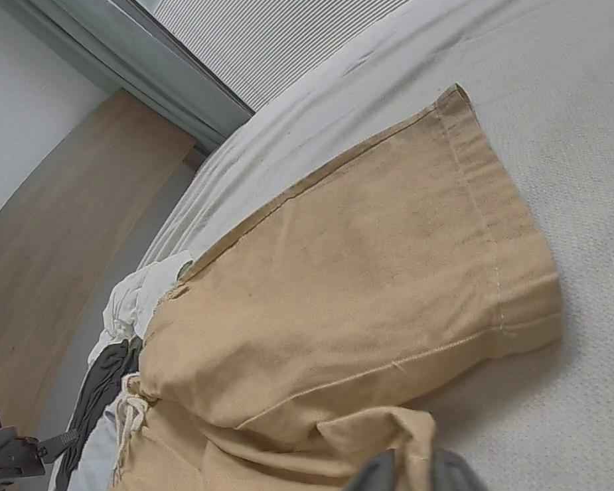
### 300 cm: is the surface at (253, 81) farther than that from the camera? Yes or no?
no

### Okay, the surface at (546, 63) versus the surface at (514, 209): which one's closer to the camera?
the surface at (514, 209)

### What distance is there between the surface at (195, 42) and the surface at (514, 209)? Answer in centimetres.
143.9 cm

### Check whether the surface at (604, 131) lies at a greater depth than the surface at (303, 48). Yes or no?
no

